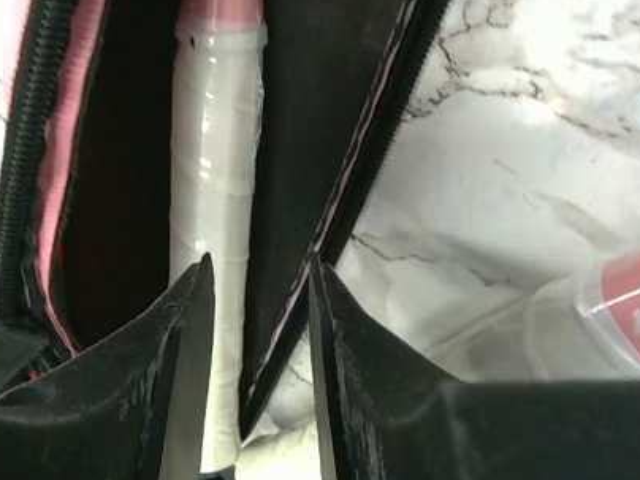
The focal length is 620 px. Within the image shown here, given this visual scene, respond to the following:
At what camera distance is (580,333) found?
0.124 meters

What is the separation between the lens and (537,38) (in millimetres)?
131

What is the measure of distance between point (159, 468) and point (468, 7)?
114 mm

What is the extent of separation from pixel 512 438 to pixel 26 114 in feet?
0.316

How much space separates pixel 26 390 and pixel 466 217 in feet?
0.369

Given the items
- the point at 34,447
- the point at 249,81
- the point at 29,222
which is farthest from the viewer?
the point at 249,81

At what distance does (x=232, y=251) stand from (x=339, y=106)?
54 mm

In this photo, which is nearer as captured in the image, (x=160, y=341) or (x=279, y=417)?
(x=160, y=341)

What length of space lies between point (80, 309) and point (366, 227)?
0.082 metres

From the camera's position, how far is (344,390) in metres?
0.079

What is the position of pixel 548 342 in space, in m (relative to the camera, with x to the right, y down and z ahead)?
(0.046, 0.021, 0.130)

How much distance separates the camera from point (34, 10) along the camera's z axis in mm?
94

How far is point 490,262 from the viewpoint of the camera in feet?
0.520

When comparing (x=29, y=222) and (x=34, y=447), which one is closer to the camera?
(x=34, y=447)

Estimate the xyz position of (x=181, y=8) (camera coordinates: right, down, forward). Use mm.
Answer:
(-36, -60, 155)

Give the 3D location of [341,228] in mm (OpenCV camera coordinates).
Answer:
(6, -4, 187)

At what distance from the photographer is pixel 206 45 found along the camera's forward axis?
0.155 meters

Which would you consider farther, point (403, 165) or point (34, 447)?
point (403, 165)

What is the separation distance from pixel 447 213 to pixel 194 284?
0.069 m

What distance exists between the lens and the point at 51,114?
10.5cm

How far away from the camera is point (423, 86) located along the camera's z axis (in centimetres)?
15.4

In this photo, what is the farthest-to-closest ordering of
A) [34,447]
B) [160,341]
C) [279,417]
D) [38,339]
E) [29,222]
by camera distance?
[279,417]
[38,339]
[29,222]
[160,341]
[34,447]

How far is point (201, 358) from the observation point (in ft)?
0.409
